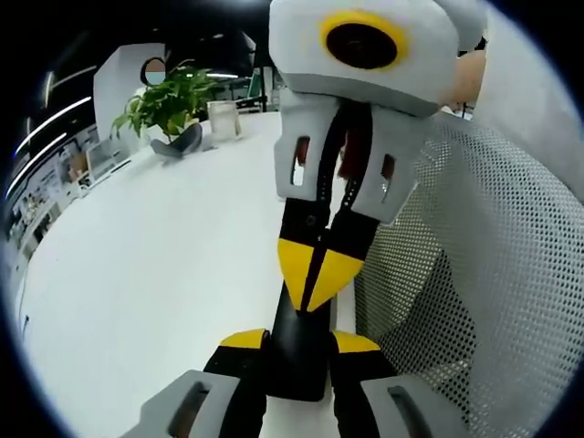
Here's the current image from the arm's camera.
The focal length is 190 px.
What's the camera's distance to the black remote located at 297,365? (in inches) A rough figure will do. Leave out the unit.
3
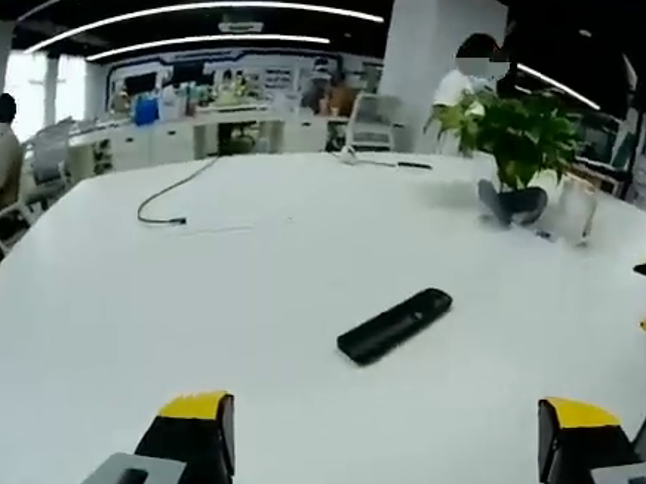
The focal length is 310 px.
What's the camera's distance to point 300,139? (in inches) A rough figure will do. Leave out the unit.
102
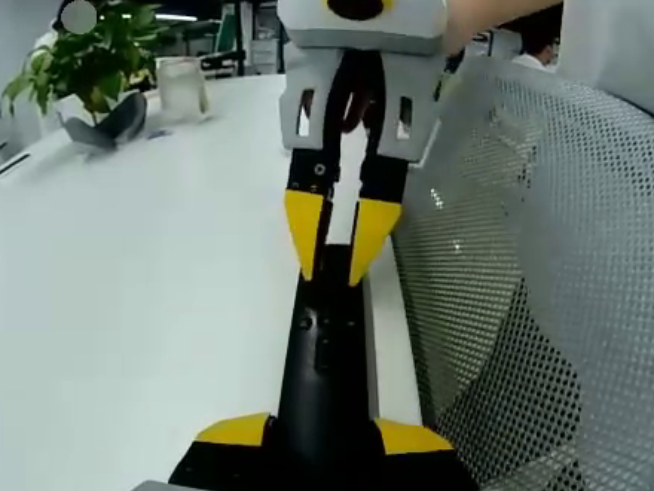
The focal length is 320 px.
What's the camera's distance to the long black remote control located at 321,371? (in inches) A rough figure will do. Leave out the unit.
5
